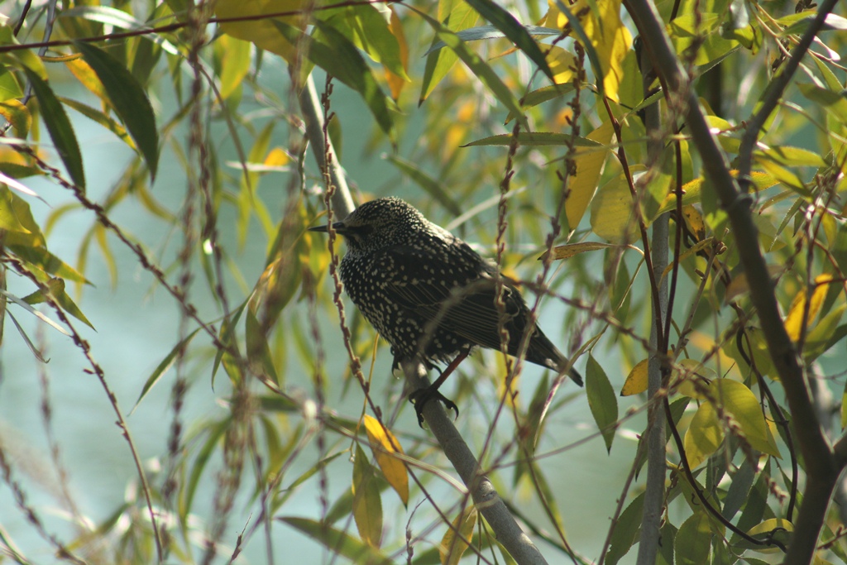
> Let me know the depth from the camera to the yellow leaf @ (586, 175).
612 mm
